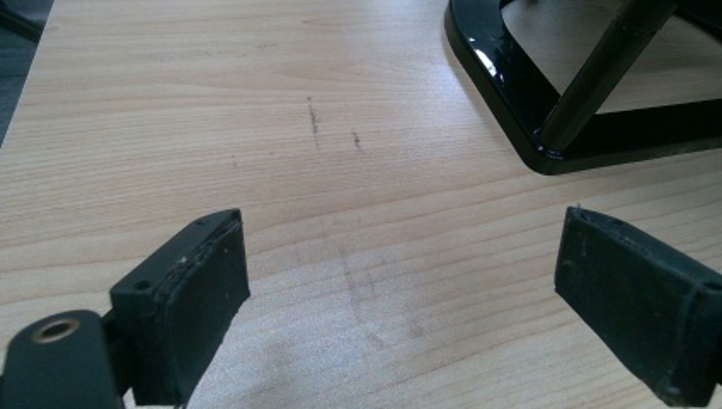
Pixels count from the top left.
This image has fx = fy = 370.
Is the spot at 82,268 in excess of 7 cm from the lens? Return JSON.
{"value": true}
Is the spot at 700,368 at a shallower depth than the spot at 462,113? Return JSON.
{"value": true}
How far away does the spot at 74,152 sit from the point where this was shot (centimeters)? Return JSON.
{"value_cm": 18}
